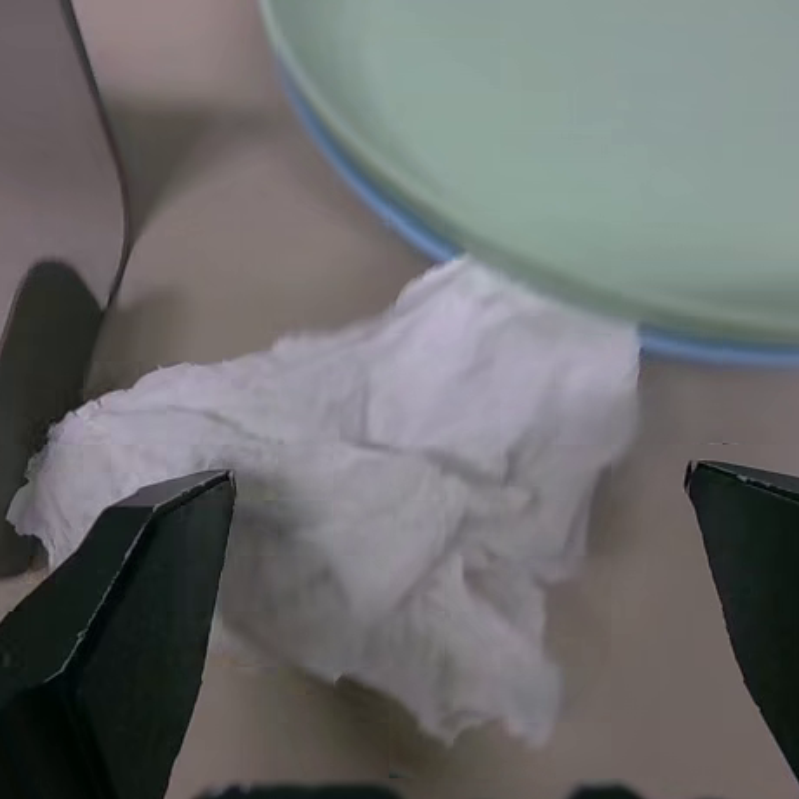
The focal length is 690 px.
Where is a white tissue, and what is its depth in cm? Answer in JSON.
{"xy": [355, 502], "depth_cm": 9.7}
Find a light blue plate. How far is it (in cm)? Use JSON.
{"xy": [737, 351], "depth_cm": 11.5}
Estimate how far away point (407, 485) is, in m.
0.096
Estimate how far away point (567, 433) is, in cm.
10.8
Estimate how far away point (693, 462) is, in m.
0.098
